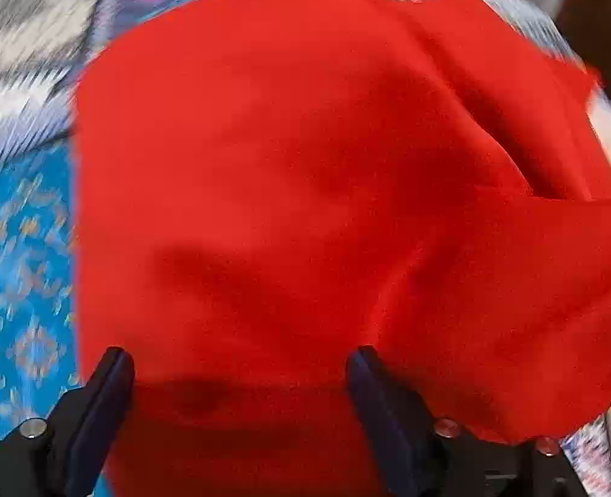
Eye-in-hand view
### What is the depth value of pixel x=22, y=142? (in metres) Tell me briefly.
The distance between the lens and pixel x=22, y=142 is 0.193 metres.

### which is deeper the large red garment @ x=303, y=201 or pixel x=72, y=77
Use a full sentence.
Of the large red garment @ x=303, y=201 and pixel x=72, y=77, the more distant from the viewpoint is pixel x=72, y=77.

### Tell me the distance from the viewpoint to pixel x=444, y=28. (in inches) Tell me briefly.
In camera coordinates, pixel x=444, y=28 has a depth of 7.0 inches.

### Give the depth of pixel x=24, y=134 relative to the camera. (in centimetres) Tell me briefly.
The distance from the camera to pixel x=24, y=134 is 19.4 centimetres.

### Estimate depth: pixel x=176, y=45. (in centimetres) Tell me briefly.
Pixel x=176, y=45 sits 14.4 centimetres from the camera.

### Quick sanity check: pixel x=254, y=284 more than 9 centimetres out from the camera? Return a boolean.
True

